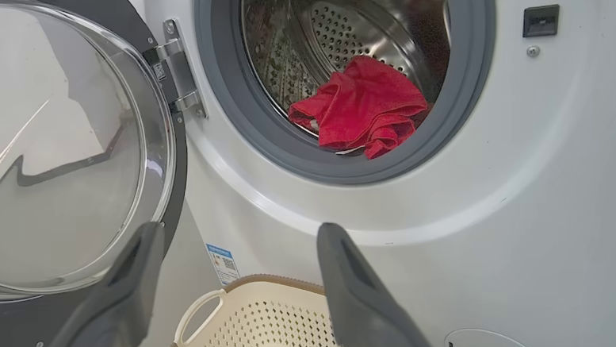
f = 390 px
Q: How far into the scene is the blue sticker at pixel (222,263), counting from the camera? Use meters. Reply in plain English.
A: Estimated at 0.656 meters.
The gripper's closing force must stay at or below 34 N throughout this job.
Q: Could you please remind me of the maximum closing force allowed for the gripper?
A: 34 N at most
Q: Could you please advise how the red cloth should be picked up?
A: Pinch a raised fold of the cloth and draw it out slowly through the opening so that it doesn't snag on the rim.
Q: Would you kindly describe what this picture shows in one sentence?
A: A gripper faces an open front-loading washing machine with a red cloth in its drum and a cream perforated basket below.
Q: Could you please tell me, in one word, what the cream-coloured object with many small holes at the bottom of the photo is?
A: Basket
